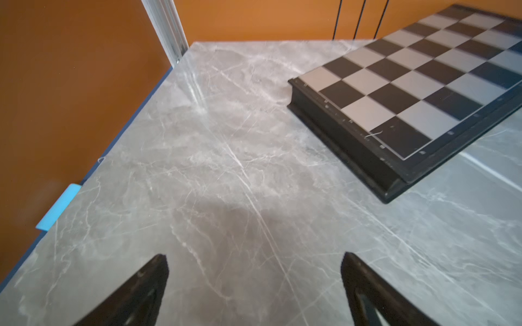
what in-plane offset gets the end effector aligned with the black-and-white chessboard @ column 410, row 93 in the wrist cam view
right 16.0 centimeters; up 6.1 centimeters
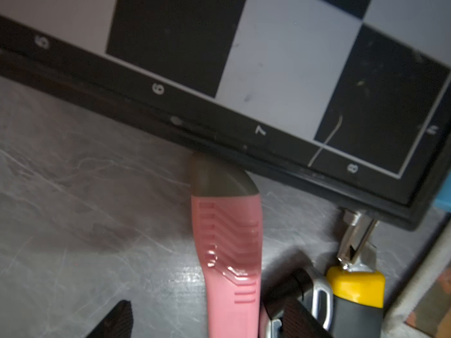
what in-plane offset gets the end effector aligned with the pink ribbed plastic art knife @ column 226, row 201 in the wrist cam view
right 0.7 centimeters; up 3.9 centimeters
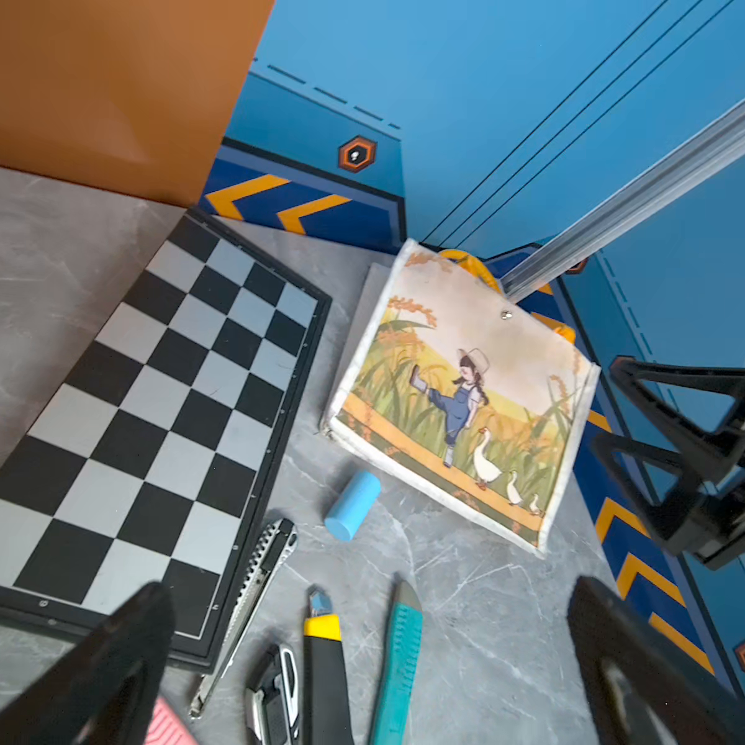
what in-plane offset gets the end effector aligned with the black-and-yellow knife @ column 327, row 696 in the wrist cam view
left 3.7 centimeters; down 25.9 centimeters
